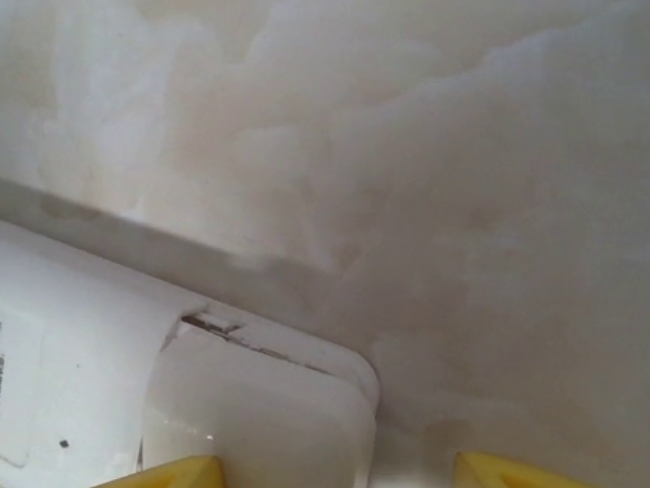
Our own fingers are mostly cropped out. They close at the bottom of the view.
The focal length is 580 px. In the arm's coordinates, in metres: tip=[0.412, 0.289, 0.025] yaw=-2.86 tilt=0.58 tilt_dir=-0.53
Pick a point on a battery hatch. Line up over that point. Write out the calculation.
Battery hatch: pixel (262, 418)
Where the gripper would land: (337, 480)
Error right in the picture ≈ -0.012 m
Error up in the picture ≈ 0.011 m
Picture right, in the arm's axes = (cos(yaw), sin(yaw)) = (cos(-2.86), sin(-2.86)) = (-0.961, -0.278)
Picture up, in the arm's axes = (-sin(yaw), cos(yaw)) = (0.278, -0.961)
Move = error right * picture right + error up * picture up = -0.012 * (-0.961, -0.278) + 0.011 * (0.278, -0.961) = (0.015, -0.007) m
Target = tip + move = (0.412, 0.289) + (0.015, -0.007) = (0.427, 0.282) m
Length of the move = sqrt(0.015^2 + (-0.007)^2) = 0.017 m
Lined up before the move (within 0.02 m)? 0.017 < 0.02, so yes
